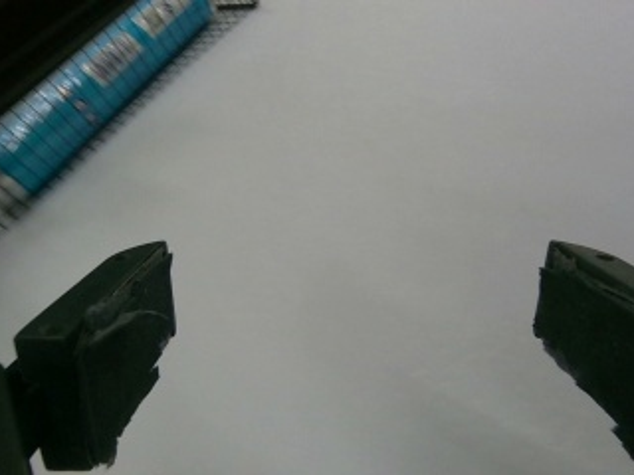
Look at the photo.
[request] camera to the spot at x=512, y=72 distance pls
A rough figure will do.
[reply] 260 mm
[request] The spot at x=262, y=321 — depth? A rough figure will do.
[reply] 214 mm
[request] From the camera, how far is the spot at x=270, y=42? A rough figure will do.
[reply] 405 mm
